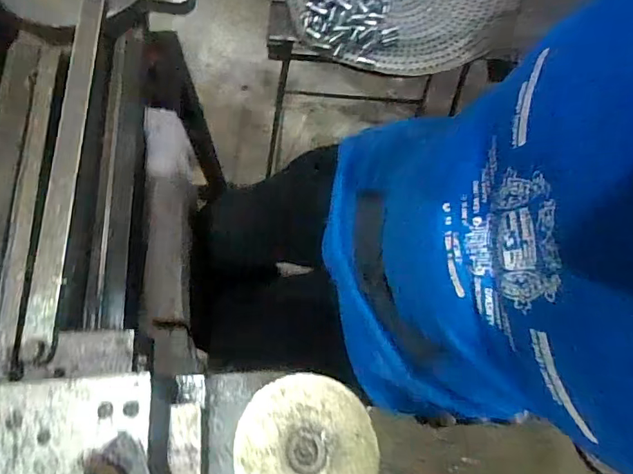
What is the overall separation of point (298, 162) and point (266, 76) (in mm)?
924

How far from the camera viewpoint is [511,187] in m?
0.305

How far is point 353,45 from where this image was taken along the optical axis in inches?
27.39

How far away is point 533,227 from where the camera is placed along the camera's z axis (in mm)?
289

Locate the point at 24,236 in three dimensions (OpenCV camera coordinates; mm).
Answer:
(-287, -1, 439)

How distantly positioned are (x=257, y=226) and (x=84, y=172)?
1.015 feet

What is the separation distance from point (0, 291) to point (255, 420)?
267 mm

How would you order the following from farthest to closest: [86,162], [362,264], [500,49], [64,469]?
[500,49] → [362,264] → [86,162] → [64,469]

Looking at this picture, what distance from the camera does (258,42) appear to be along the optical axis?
1.590 metres

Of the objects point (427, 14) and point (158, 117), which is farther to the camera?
point (427, 14)

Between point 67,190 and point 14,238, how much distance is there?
78 mm

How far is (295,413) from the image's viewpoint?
0.349 m

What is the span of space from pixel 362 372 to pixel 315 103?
1.105 m

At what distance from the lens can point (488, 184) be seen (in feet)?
1.128

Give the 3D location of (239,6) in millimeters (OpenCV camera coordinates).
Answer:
(-269, -804, 1527)

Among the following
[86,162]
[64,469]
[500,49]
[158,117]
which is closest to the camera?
[64,469]

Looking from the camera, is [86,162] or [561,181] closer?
[561,181]

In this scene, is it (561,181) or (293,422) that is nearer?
(561,181)

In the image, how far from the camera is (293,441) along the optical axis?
344mm

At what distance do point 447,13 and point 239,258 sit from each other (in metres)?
0.518

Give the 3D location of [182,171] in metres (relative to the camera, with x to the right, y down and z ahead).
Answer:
(-0.186, -0.092, 0.626)

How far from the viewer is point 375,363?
558mm

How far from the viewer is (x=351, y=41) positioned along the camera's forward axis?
0.696 meters
